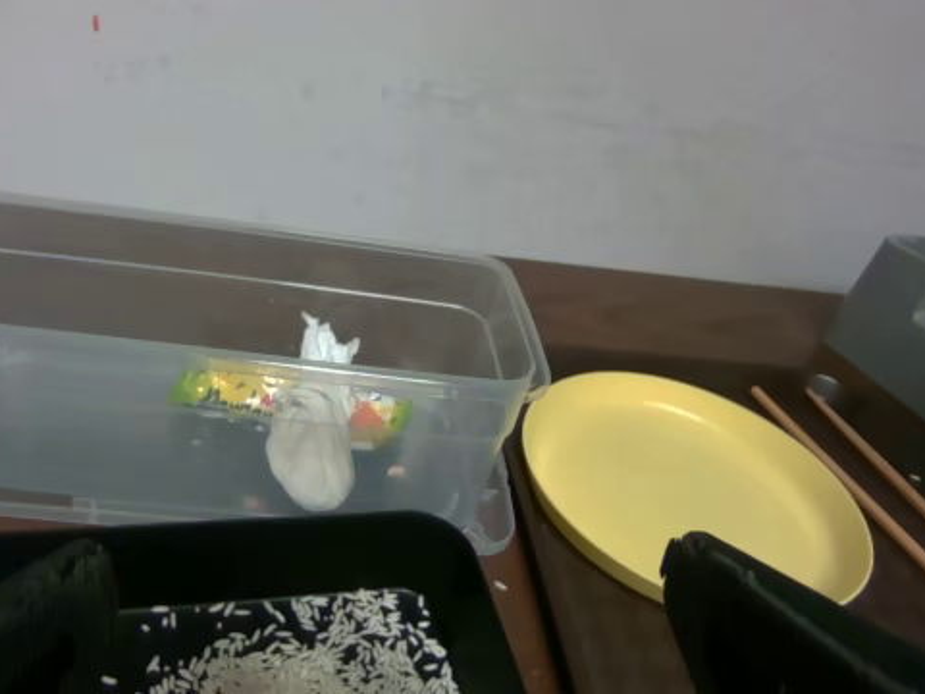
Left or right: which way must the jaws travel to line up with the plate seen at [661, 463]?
Should be right.

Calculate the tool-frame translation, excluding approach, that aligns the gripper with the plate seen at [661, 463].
It's 16.7 cm to the right and 15.6 cm down.

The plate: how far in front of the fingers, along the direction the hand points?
Still 23.7 cm.

